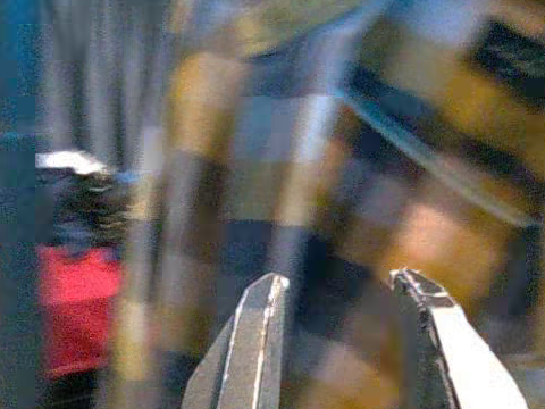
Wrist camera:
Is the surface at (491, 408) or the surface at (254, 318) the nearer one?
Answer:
The surface at (491, 408)
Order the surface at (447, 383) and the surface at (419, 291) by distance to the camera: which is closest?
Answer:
The surface at (447, 383)
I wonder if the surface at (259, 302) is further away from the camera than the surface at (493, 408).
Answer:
Yes
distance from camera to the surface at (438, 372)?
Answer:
76 mm
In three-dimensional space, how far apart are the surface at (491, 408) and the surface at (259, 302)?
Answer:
46 mm
